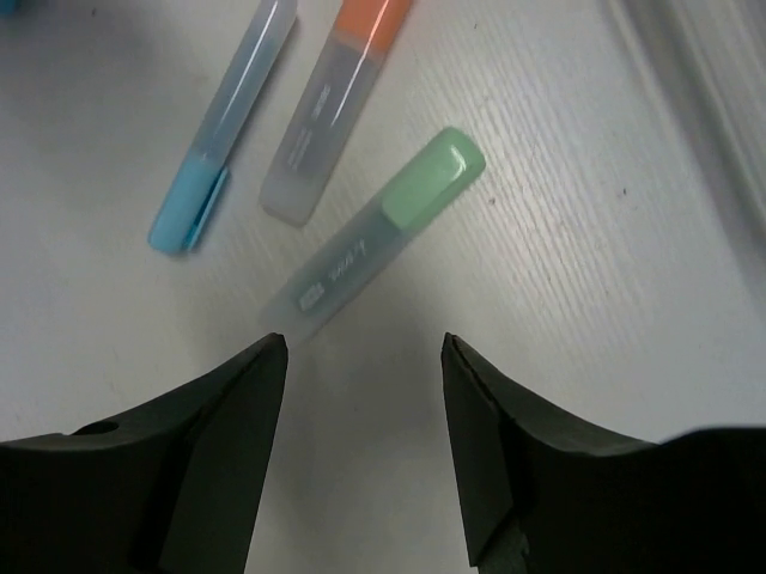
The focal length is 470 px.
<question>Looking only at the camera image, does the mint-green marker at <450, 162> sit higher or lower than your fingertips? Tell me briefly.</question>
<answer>In the camera image, the mint-green marker at <450, 162> appears higher than the fingertips.</answer>
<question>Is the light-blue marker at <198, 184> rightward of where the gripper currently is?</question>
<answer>No</answer>
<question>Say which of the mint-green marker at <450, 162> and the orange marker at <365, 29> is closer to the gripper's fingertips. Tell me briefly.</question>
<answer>Nearer: the mint-green marker</answer>
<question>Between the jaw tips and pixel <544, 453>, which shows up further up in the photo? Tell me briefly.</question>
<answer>In the photo, the jaw tips appear further up.</answer>
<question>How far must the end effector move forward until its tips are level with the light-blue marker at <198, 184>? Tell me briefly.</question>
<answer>76 mm forward.</answer>
